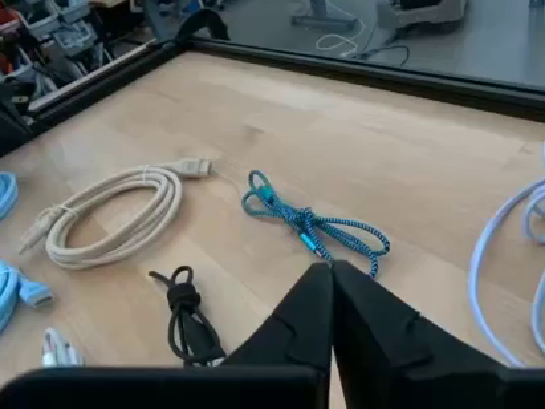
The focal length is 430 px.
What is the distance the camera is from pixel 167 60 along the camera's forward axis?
76.4 cm

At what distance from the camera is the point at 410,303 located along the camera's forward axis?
9.65 inches

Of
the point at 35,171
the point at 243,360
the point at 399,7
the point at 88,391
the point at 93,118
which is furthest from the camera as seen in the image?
the point at 399,7

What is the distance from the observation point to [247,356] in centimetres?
6.0

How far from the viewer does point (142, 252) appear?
14.48 inches

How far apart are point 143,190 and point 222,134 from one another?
0.10 metres

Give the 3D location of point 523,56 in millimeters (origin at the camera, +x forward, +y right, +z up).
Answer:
(2030, 1222, 721)

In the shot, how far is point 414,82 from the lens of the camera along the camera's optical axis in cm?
40.9

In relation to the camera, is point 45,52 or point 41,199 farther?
point 45,52

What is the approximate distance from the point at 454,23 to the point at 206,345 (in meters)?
2.81

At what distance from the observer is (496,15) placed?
8.035 ft

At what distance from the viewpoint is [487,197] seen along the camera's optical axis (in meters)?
0.29

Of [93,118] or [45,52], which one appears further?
[45,52]

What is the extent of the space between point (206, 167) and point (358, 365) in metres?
0.37

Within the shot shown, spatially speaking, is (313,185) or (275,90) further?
(275,90)

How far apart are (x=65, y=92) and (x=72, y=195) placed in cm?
33.8

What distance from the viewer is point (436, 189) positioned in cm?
30.8

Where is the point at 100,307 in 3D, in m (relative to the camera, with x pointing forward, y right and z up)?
(0.332, -0.132, -0.079)

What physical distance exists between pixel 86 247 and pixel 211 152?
15.8cm

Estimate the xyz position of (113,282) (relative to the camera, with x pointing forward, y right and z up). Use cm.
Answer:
(34.9, -12.8, -6.3)

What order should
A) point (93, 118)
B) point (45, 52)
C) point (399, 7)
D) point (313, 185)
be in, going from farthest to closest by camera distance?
point (399, 7) > point (45, 52) > point (93, 118) > point (313, 185)

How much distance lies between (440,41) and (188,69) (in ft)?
7.12

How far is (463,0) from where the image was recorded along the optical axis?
246.7 centimetres
